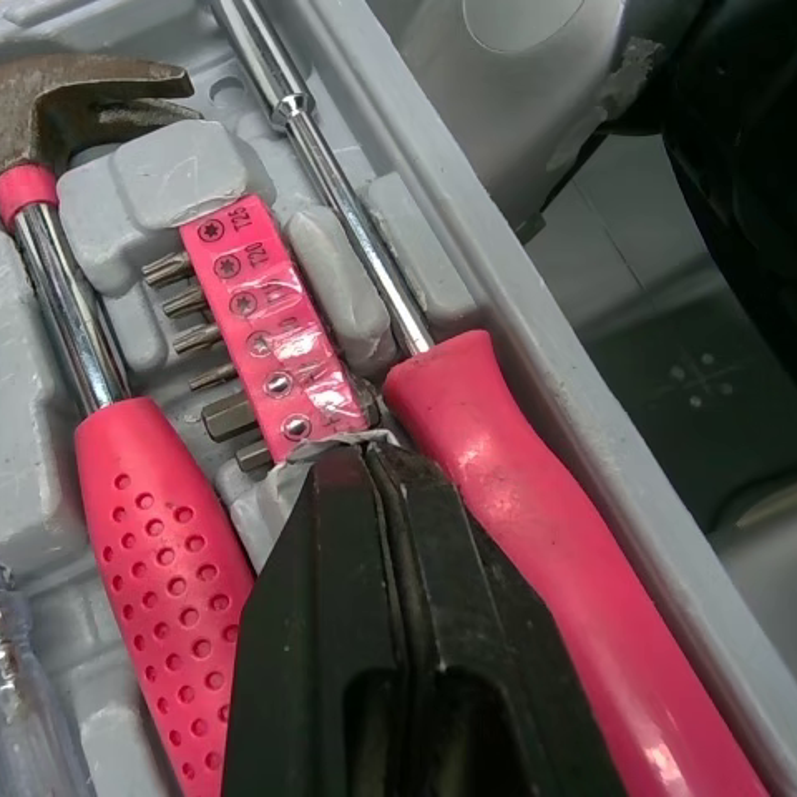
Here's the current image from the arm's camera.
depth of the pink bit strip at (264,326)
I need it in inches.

I'd estimate 4.2 inches.

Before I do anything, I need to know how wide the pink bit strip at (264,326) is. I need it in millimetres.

Roughly 16 millimetres.

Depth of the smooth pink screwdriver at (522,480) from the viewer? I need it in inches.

The depth is 3.7 inches.

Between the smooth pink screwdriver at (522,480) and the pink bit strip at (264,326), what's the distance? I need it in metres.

0.047 metres

